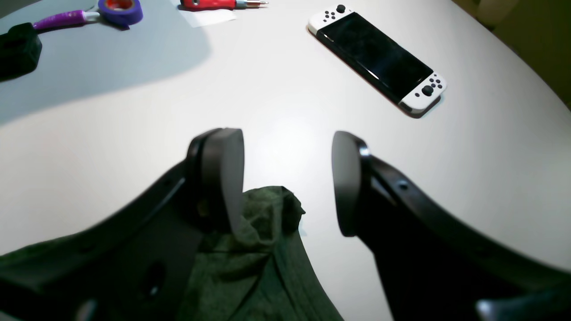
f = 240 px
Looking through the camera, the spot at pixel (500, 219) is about thirteen inches away.
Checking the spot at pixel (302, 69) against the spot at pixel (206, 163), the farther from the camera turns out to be the spot at pixel (302, 69).
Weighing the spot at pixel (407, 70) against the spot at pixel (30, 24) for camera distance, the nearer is the spot at pixel (30, 24).
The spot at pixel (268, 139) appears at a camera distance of twelve inches.
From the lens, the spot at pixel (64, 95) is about ten inches away.
